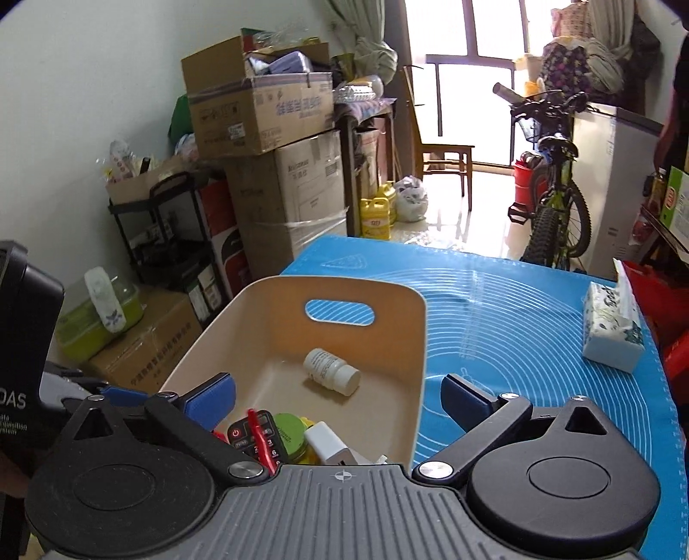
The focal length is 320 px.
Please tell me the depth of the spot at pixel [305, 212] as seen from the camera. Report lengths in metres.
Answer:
It's about 1.058 metres away.
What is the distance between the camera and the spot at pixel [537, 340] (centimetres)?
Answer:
I'd estimate 38.3 centimetres.
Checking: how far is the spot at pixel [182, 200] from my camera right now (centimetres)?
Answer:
It's about 100.9 centimetres away.
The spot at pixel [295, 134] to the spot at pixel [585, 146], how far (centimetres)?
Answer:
Around 145.4 centimetres, point to point.
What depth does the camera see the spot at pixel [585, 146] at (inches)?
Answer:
I'd say 45.9 inches.
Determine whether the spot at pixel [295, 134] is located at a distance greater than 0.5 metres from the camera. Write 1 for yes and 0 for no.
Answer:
1
